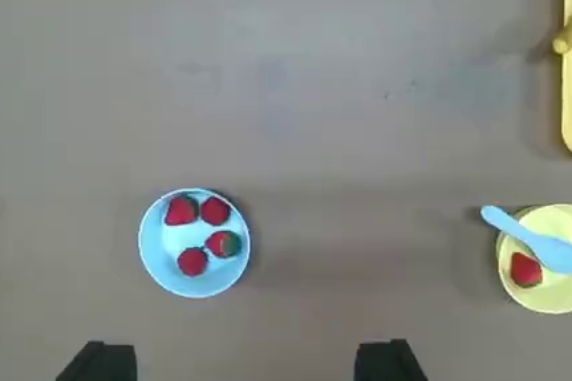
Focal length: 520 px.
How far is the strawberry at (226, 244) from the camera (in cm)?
56.6
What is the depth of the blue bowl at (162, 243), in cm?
56.2
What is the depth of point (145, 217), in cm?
54.6
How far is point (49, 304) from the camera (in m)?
0.62
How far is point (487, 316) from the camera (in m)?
0.59
